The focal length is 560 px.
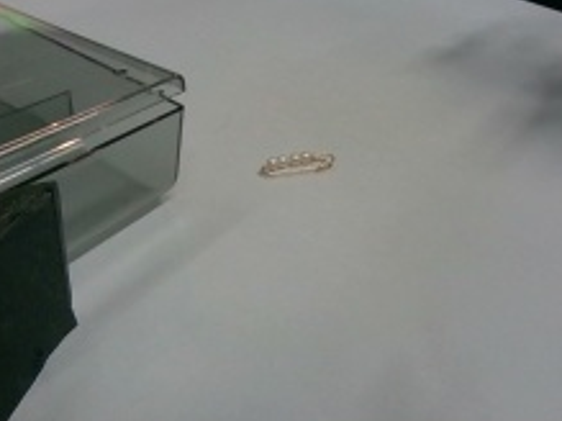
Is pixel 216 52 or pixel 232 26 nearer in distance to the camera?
pixel 216 52

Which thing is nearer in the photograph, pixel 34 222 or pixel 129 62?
pixel 34 222

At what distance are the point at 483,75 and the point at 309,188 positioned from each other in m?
0.208

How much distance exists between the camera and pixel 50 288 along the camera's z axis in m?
0.081

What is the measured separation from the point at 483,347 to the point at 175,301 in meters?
0.107

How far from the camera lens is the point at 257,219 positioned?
229mm

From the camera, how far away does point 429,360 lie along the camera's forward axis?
0.610 feet

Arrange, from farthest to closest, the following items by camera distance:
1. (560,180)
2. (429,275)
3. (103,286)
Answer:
(560,180)
(429,275)
(103,286)

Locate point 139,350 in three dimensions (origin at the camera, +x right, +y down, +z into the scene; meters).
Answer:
(-0.043, 0.043, 0.173)

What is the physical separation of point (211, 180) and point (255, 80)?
0.344 feet

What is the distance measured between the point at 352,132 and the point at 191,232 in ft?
0.394

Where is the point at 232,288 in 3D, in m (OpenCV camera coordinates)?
(-0.017, 0.027, 0.197)

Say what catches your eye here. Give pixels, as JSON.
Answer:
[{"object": "bracelet", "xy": [301, 163]}]

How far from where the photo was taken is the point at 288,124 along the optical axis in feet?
0.957

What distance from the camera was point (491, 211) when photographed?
0.848 ft

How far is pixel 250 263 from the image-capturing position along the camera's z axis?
0.209 metres

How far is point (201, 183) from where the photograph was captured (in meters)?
0.242

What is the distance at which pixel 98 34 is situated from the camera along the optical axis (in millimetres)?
345
